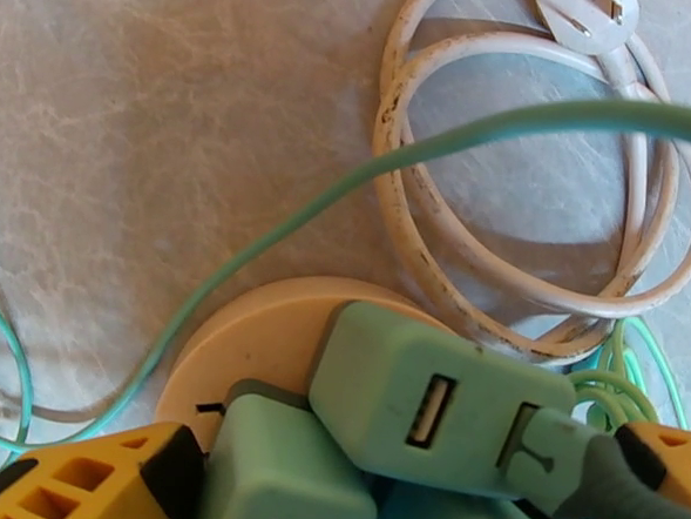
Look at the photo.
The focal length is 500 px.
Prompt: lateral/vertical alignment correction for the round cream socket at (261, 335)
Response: Just 33 millimeters left and 10 millimeters up.

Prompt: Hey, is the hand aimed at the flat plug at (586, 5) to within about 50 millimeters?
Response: No.

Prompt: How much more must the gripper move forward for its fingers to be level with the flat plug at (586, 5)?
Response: That'd be 111 millimeters.

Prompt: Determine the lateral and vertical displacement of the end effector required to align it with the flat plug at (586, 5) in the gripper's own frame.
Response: Go 65 millimeters right and 75 millimeters up.

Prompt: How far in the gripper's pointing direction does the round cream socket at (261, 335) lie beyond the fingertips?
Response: 22 millimeters more.

